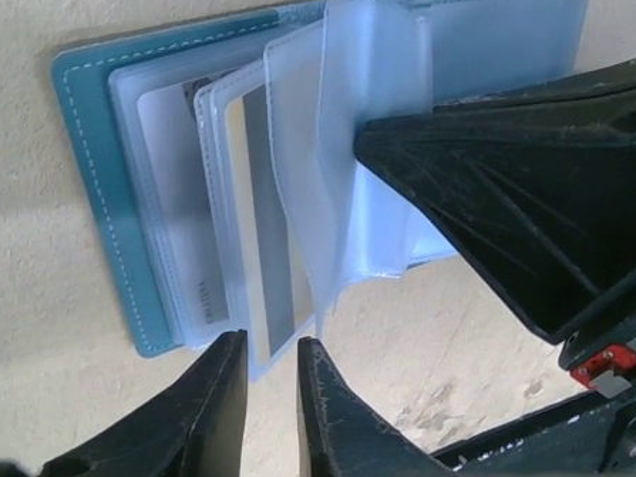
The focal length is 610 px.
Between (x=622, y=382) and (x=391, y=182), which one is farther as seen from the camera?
(x=391, y=182)

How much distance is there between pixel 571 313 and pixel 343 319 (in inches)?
3.98

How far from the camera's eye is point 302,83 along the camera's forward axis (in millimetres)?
158

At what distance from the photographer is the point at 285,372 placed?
0.244 m

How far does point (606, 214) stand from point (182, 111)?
0.355 feet

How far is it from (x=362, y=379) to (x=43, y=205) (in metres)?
0.160

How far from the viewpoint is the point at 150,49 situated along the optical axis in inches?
5.81

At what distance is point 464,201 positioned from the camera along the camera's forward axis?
0.174 metres

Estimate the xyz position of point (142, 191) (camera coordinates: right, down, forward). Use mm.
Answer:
(-47, -13, 164)

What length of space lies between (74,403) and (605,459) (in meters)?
0.381

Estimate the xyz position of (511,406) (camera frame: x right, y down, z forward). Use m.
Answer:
(0.110, 0.096, 0.350)

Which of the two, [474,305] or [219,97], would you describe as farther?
[474,305]

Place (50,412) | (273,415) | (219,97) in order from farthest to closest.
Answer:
(273,415)
(50,412)
(219,97)

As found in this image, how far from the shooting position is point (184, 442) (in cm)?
8.1

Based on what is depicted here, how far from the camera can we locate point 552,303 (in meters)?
0.167

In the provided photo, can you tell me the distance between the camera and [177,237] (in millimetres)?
176

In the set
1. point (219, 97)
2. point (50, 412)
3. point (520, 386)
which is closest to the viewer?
point (219, 97)

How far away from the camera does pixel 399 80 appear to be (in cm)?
17.6

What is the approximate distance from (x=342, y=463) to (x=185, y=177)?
0.358 feet

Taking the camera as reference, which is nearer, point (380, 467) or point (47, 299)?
point (380, 467)

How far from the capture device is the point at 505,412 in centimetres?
35.1

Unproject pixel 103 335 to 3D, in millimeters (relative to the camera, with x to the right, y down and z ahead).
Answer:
(-69, 31, 195)

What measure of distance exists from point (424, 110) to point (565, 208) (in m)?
0.050
